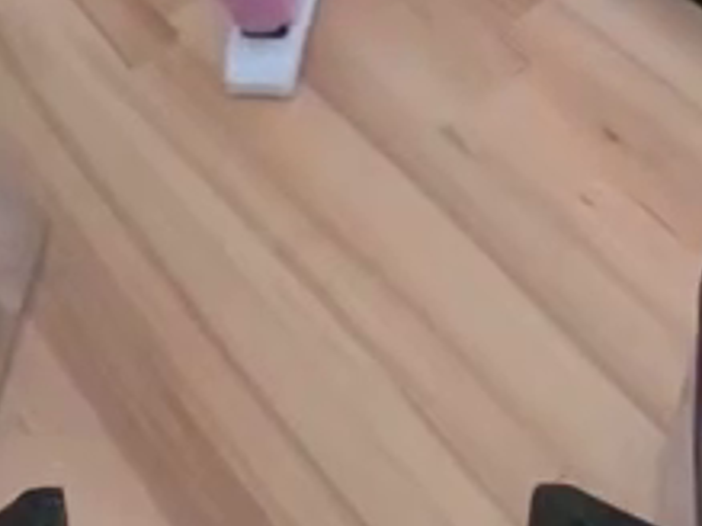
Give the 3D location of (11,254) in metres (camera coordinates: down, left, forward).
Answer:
(-0.003, 0.135, 0.399)

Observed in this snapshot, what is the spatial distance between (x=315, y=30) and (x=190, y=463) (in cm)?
19.1

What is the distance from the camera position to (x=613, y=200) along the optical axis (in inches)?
15.20

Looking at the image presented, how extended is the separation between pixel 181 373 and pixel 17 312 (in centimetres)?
7.2

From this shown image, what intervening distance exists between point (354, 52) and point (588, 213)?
116 millimetres

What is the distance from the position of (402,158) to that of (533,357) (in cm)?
9.4

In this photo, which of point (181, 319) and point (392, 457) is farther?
point (181, 319)

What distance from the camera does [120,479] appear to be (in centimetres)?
34.8

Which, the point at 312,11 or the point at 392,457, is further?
the point at 312,11

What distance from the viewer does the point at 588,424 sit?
1.131 feet

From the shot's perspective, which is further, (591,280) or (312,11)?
(312,11)

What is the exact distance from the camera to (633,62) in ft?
1.362

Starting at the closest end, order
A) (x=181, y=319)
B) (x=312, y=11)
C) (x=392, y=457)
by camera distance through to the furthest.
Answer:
(x=392, y=457)
(x=181, y=319)
(x=312, y=11)

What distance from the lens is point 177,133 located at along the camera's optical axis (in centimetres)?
42.0

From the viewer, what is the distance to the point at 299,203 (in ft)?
1.305

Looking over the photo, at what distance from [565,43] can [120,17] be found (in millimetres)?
186

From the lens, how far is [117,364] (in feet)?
1.214

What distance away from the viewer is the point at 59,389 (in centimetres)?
36.7

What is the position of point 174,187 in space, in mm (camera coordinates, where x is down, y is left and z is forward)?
(-29, 70, 407)

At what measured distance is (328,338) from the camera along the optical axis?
36.8cm

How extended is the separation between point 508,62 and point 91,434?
0.214 metres

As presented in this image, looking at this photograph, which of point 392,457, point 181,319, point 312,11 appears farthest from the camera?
point 312,11

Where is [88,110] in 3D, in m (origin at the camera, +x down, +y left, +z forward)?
(-0.064, 0.111, 0.431)
